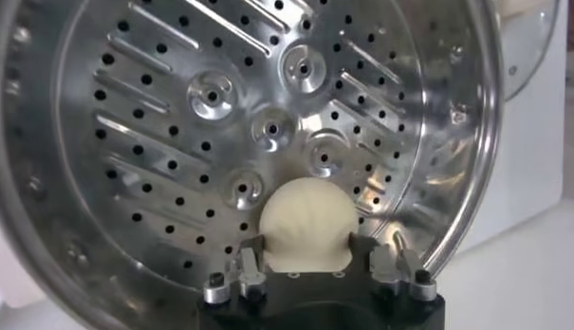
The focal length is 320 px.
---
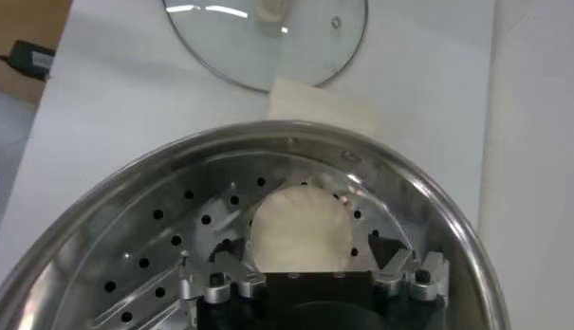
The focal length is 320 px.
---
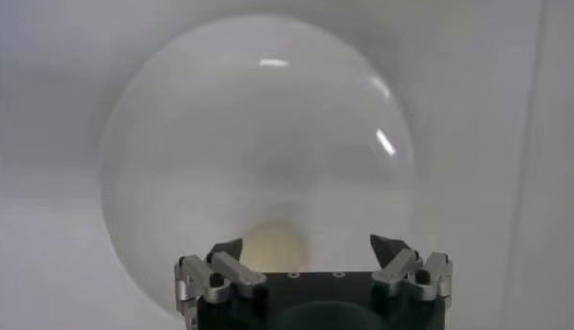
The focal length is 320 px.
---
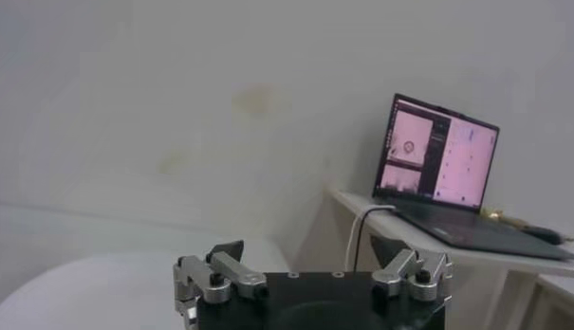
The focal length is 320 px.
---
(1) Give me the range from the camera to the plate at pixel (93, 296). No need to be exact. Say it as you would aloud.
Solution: Forty-two centimetres.
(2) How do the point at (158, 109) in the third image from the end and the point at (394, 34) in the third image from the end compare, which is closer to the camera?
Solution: The point at (158, 109) in the third image from the end.
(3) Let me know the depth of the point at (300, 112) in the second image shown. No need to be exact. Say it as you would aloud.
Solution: Twenty-one centimetres.
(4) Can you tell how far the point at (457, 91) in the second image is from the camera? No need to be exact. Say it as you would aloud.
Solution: Forty-eight centimetres.
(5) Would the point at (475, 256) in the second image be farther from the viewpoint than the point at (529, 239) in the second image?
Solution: No.
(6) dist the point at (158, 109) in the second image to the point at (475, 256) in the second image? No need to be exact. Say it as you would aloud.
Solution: Thirty-five centimetres.
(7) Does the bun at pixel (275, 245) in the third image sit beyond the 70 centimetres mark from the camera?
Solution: No.
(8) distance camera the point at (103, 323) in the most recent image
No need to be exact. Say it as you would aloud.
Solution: Thirty-eight centimetres.
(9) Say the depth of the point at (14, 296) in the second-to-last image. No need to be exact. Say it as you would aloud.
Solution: Twenty-nine centimetres.
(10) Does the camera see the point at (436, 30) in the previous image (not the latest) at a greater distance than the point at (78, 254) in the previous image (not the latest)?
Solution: Yes.
